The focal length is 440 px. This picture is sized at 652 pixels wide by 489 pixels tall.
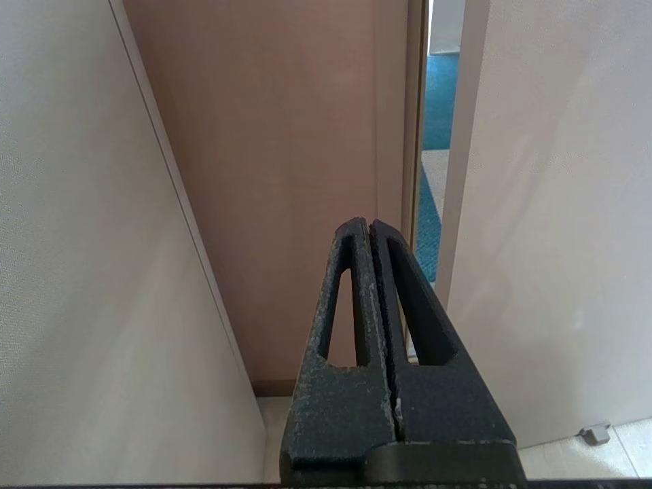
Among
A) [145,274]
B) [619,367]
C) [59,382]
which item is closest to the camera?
[59,382]

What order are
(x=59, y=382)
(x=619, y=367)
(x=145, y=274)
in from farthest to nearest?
(x=619, y=367) → (x=145, y=274) → (x=59, y=382)

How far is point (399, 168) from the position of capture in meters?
0.631

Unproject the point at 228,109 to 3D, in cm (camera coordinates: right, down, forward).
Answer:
(-12.6, -17.3, 57.2)

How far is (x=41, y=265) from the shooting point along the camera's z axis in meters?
0.328

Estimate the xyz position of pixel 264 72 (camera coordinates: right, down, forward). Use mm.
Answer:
(-76, -209, 544)

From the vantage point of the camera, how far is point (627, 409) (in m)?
0.800

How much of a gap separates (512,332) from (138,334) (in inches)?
18.63

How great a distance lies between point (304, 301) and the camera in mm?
809

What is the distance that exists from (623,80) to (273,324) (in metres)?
0.656

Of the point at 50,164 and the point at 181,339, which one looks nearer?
the point at 50,164

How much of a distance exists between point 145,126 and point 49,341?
0.291 metres

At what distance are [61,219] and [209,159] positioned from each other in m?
0.284

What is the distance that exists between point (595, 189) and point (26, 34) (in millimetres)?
530

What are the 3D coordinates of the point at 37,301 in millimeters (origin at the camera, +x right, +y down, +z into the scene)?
(-208, 41, 318)

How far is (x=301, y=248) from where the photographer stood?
72.8 cm

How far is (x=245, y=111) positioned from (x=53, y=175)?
275 mm

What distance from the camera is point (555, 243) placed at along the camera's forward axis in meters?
0.509

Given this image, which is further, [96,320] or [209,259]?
[209,259]

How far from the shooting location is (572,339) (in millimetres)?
639

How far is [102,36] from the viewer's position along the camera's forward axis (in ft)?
1.477

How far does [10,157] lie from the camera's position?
0.308m
